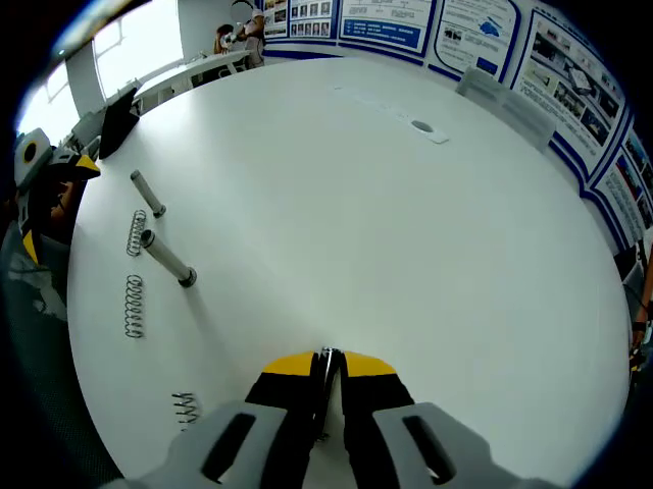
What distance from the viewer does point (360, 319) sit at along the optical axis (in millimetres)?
135

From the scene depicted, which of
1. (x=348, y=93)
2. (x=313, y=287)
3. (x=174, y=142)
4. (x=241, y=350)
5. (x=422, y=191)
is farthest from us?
(x=348, y=93)

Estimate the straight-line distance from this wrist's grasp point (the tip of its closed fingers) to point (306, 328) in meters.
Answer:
0.023

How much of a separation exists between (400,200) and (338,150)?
0.097 metres

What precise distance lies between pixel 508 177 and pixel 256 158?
390 millimetres

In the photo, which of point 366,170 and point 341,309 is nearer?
point 341,309

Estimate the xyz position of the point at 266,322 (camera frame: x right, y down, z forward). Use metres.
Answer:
(-0.041, 0.047, 0.130)

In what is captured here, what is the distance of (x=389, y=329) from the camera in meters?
0.133

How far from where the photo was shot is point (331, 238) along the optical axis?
0.547ft

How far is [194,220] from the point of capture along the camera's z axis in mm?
169

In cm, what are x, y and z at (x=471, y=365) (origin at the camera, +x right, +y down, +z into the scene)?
(10.5, 8.5, 11.8)

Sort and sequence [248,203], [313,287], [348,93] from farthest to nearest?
[348,93] → [248,203] → [313,287]

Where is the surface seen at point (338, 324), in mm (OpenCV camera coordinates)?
(5, 48, 133)

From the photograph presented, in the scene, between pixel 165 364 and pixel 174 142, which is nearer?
pixel 165 364

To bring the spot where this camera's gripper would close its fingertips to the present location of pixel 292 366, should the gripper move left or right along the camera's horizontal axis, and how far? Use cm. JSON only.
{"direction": "left", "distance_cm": 2.1}

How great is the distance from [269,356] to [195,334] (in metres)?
0.056

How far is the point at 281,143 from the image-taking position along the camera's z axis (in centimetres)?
23.5

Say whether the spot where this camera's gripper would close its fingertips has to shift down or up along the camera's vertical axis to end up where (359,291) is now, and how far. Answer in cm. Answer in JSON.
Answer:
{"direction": "up", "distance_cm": 3.3}

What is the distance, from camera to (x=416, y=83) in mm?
522

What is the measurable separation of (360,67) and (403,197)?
714 mm

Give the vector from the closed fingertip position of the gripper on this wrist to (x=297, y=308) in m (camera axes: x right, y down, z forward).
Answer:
(-0.026, -0.024, 0.012)

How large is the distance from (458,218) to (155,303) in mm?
288

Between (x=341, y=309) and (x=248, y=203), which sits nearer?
(x=341, y=309)

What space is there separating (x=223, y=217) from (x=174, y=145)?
0.713 feet

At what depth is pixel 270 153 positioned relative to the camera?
0.223 m

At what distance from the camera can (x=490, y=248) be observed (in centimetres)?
17.4

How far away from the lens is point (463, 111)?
1.380 feet
